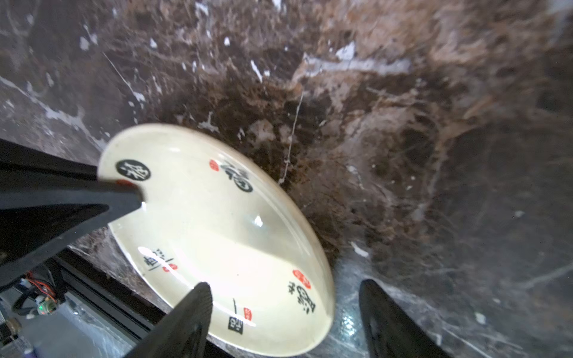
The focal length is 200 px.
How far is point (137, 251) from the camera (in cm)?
13.8
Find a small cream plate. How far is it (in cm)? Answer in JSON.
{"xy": [218, 228], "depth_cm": 12.4}
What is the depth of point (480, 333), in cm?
9.2
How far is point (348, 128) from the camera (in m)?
0.089
